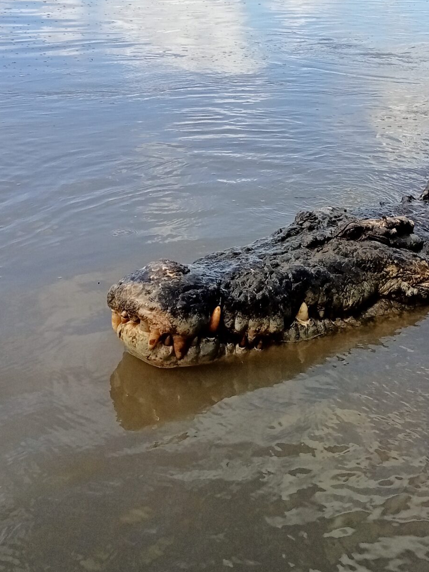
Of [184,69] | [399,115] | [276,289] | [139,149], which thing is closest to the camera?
[276,289]

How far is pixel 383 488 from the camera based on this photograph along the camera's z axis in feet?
9.33

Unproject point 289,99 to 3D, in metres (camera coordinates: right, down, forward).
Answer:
(0.84, -2.08, 8.29)

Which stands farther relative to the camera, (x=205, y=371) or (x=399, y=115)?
(x=399, y=115)

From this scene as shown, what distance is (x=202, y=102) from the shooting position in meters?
8.05

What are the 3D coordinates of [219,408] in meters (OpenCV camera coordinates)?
(0.03, 0.53, 3.34)

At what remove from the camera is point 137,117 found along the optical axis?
24.5ft

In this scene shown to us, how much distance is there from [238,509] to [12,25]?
10.5 meters

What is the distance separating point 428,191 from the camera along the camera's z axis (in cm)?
533

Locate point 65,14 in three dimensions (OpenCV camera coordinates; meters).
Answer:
(-2.46, -4.53, 12.74)

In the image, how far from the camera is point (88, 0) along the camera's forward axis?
14.1 meters

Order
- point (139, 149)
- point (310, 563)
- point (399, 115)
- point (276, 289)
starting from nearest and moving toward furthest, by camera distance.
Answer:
point (310, 563), point (276, 289), point (139, 149), point (399, 115)

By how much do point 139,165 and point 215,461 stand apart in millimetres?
3698

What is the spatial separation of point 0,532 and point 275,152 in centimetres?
462

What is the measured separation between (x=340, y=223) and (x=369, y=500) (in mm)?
2017

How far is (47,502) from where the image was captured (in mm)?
2835

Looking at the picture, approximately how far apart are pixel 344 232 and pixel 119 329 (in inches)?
57.8

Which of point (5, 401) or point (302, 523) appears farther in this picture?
point (5, 401)

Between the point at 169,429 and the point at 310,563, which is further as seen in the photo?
the point at 169,429

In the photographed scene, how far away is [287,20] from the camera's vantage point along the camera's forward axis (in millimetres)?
12986

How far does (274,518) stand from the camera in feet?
8.90

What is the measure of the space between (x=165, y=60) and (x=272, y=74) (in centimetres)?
146

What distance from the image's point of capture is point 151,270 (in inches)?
138
